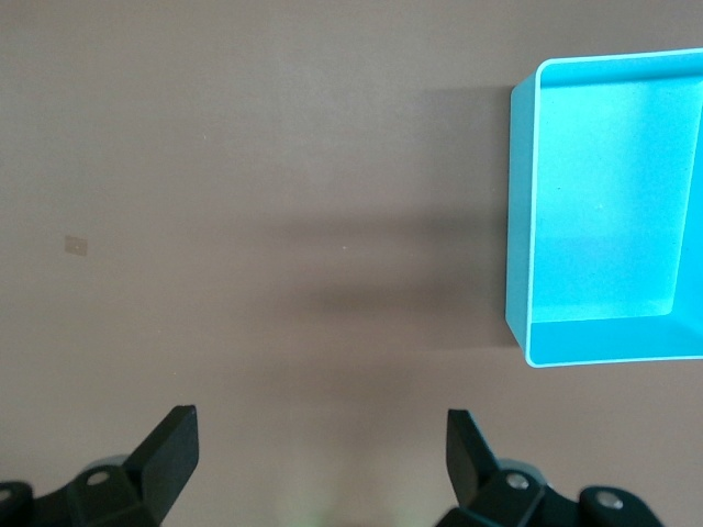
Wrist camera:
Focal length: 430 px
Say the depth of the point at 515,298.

around 0.513 metres

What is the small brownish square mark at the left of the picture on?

The small brownish mark is on the plain greyish-beige surface.

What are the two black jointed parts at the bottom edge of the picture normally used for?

Gripping and picking up objects

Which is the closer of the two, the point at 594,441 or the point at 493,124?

the point at 493,124

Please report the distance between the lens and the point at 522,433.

around 0.614 metres

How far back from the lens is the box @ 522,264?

around 0.476 metres

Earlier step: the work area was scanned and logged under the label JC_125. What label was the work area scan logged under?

JC_125

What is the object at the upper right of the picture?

It is an open, empty bright blue plastic bin.

